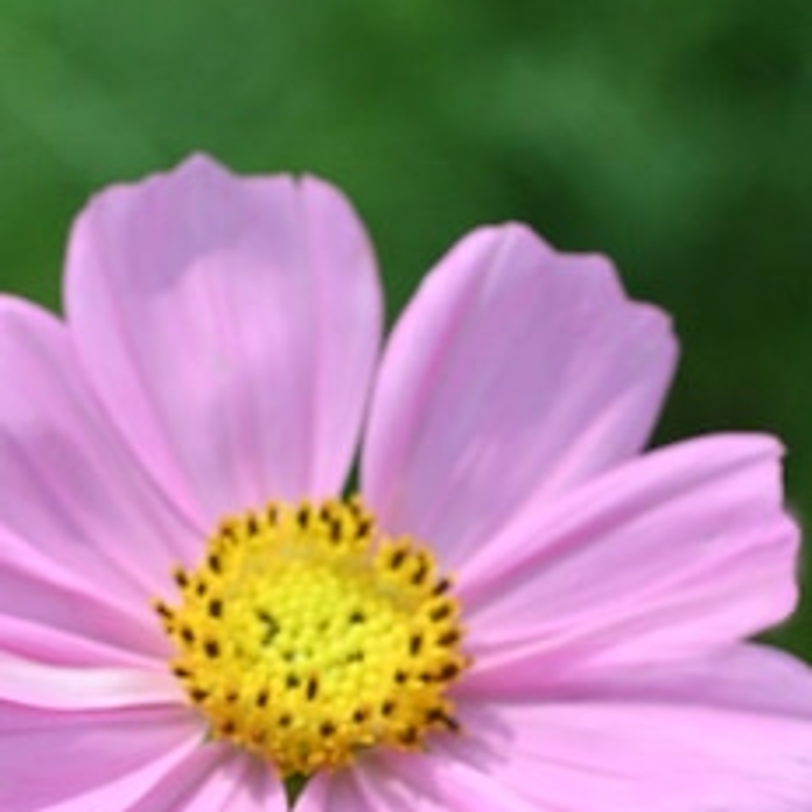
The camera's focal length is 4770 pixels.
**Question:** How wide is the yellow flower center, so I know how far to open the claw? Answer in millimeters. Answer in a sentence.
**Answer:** It measures about 18 millimetres.

